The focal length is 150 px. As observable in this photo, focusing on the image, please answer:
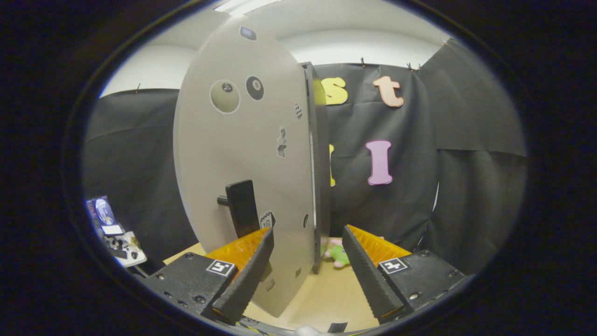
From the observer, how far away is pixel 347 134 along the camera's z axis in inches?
31.89

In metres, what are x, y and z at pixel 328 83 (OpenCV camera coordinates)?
(0.154, -0.644, 0.787)

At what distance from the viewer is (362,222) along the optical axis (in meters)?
0.86

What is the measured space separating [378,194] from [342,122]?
0.52 m

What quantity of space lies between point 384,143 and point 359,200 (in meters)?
0.40

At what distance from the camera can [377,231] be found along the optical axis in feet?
2.76

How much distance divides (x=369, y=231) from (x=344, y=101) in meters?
0.94

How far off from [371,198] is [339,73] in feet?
3.05

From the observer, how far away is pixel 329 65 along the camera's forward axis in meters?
0.77

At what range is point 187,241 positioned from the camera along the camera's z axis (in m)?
0.86

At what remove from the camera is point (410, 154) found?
0.72m

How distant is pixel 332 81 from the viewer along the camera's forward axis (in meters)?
0.78

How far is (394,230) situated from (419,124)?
2.551ft

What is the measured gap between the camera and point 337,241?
0.71 meters

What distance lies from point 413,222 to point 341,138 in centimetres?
78.7

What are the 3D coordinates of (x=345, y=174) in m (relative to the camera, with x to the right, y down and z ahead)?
(0.238, 0.001, 0.844)

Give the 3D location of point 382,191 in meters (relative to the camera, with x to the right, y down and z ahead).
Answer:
(0.456, 0.112, 0.799)

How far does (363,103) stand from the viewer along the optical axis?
0.76m
